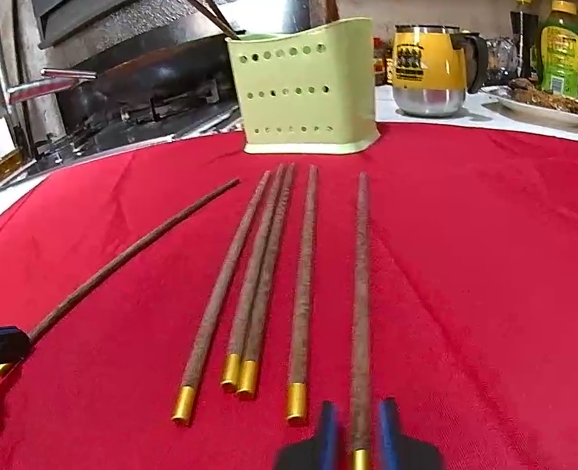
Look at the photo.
Say the depth of the spot at (452,286). No need to be exact.

7 inches.

If you stretched a string from the spot at (420,40) straight to the spot at (79,301), how long would it be? No need to be exact.

18 inches.

Estimate the camera's range to the spot at (118,416). No need to be exact.

5 inches.

depth from camera for the spot at (449,300)
No need to be exact.

6 inches.

the spot at (251,456) or the spot at (420,40) nearer to camera

The spot at (251,456).

What's the camera's distance to the spot at (79,301)? No need to be exact.

9 inches.

Distance of the spot at (174,51) from the lens? No need to be exact.

24 inches.

Based on this photo, what's the distance between the spot at (118,416) and the spot at (452,286)? No need to be exact.

7 inches.

